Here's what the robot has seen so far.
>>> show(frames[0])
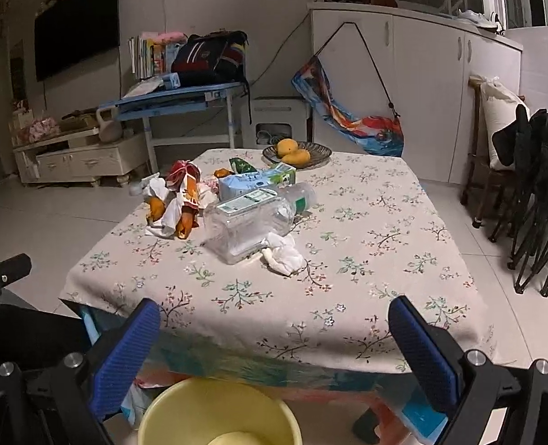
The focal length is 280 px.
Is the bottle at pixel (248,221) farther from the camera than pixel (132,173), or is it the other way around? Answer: pixel (132,173)
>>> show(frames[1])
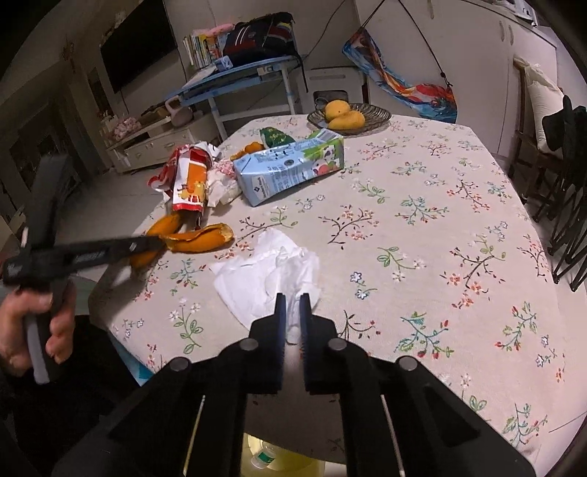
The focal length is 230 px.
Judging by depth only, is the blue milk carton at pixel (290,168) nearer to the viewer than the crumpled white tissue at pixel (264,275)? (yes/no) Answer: no
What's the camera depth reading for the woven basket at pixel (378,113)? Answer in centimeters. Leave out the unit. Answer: 33.4
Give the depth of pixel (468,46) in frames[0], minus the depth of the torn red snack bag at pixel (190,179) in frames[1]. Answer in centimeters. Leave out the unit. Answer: 70.5
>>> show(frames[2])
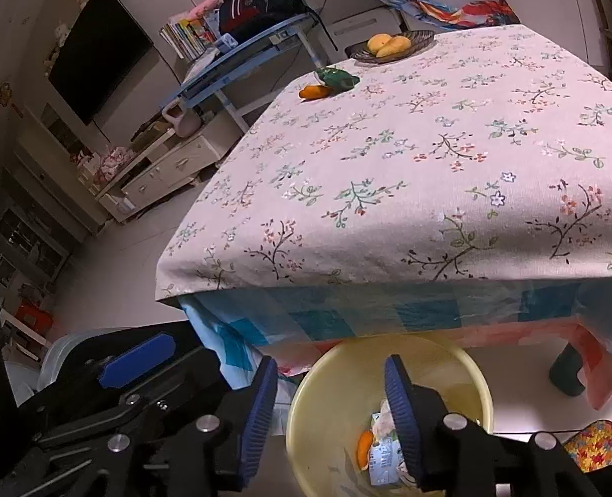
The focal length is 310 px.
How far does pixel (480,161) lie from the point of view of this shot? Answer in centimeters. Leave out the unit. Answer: 16.7
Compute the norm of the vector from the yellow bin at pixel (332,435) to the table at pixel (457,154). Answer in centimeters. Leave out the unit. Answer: 35.5
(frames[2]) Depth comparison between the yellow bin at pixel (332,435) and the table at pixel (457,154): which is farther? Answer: yellow bin
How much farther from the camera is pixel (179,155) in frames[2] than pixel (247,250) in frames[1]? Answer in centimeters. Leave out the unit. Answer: 152.2
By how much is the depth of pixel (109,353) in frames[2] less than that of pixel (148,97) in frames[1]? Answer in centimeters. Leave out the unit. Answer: 124.0
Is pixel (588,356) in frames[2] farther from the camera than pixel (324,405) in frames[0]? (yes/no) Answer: no
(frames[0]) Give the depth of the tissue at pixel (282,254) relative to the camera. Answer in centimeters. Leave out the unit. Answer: 29.5
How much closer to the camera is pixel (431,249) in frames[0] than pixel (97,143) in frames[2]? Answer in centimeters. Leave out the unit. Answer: 199.8
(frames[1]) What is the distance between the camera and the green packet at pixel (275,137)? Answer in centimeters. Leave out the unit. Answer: 28.2
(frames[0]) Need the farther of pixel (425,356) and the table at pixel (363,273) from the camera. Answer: table at pixel (363,273)
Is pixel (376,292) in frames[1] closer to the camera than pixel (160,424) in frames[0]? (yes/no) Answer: yes
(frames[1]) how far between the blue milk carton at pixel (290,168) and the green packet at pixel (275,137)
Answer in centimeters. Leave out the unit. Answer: 9.5
